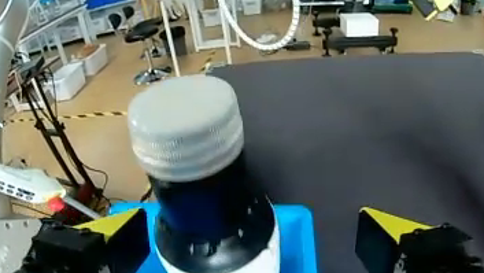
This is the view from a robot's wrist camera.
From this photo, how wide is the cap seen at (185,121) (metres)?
Something like 0.036 m.

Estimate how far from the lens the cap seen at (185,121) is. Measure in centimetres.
That's 8.6 cm.

